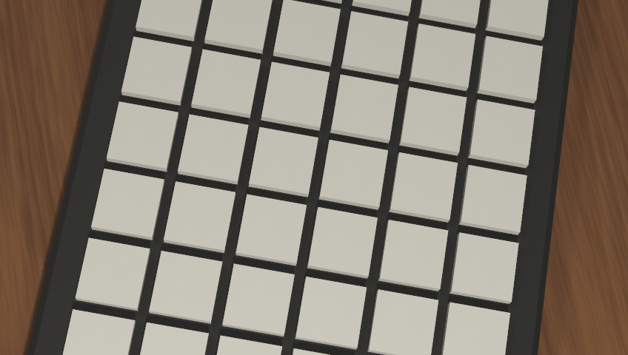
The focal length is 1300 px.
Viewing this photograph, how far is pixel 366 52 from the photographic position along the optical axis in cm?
35.6

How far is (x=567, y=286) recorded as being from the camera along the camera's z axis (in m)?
0.360

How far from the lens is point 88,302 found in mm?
334

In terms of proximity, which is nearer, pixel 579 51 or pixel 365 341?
pixel 365 341

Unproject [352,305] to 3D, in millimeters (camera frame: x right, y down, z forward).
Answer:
(10, 33, 336)

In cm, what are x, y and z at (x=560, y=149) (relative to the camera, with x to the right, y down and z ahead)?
(6.8, -0.8, 35.8)

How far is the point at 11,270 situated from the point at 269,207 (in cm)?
7.2

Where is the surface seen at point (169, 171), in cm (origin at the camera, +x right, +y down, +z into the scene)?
(-3.8, -0.2, 34.6)

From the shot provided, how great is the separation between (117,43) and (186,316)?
78 mm

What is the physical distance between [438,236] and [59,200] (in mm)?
103

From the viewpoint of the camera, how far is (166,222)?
1.121ft

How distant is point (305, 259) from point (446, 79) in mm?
64

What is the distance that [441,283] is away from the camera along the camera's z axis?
1.124ft

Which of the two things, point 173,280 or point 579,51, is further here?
point 579,51

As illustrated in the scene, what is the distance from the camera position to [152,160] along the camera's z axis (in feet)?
1.125

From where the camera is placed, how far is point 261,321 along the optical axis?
0.333 meters

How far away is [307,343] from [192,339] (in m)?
0.030

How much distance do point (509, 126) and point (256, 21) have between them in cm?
7.5

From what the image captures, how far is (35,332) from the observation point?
0.332 meters

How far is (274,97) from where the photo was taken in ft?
1.150

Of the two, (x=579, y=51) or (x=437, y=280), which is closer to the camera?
(x=437, y=280)
